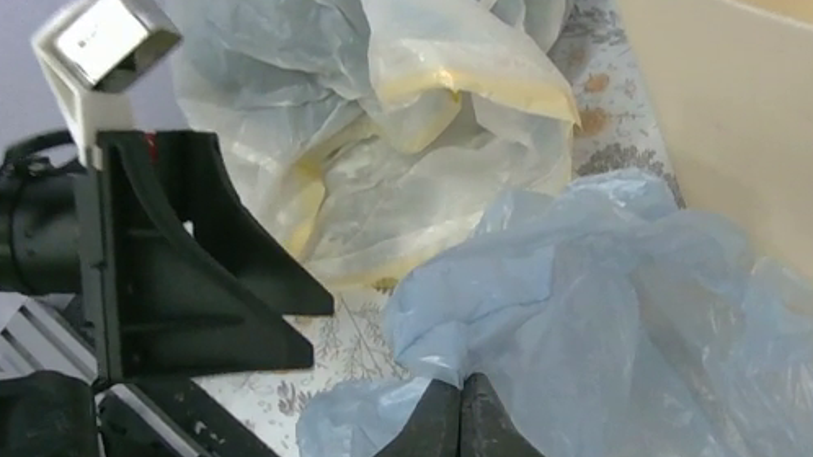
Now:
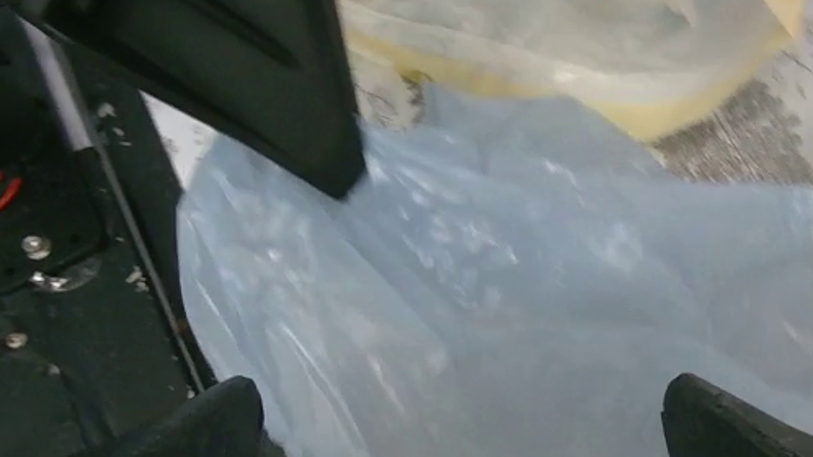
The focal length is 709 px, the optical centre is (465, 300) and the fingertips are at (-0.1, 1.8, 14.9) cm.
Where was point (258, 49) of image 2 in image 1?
[224, 325]
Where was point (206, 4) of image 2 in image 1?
[196, 317]
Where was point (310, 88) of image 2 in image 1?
[259, 326]
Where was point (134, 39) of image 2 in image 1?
[169, 360]
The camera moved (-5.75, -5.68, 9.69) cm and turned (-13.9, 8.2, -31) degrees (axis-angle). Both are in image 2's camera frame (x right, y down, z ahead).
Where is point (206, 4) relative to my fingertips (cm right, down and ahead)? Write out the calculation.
In image 1: (196, 317)
Lens distortion: small
Corrected for the turn = (196, 317) rotated by (13.9, -8.2, 31) degrees = (143, -44)
Parallax in x = 143 - 206 = -63 px
Pixels from centre = 143 - 465 = -322 px
Depth = (focal length · move right - pixels from centre · move ahead) / parallax = (709 · (-5.75) - (-322) · 9.69) / (-63) = (-4076.75 - (-3120.18)) / (-63) = -956.57 / (-63) = 15.2 cm
Right of the camera = (x - centre x) · depth / focal length = (206 - 465) · 15.2 / 709 = -5.6 cm
Down from the camera = (y - centre y) · depth / focal length = (4 - 300) · 15.2 / 709 = -6.3 cm
From the fingertips = (right, down, depth) - fingertips = (-5.6, -6.3, 15.2) - (-0.1, 1.8, 14.9) = (-5.5, -8.1, 0.3) cm
Between the fingers? no
